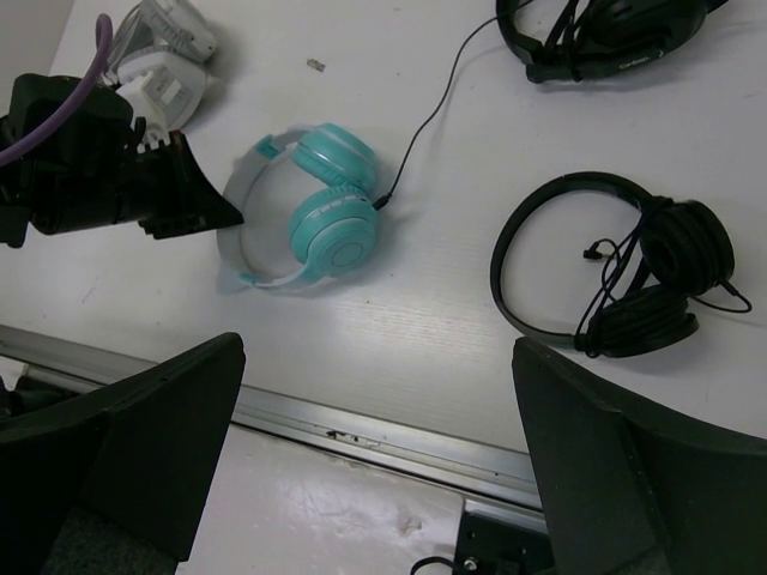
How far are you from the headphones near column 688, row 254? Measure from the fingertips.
0.270m
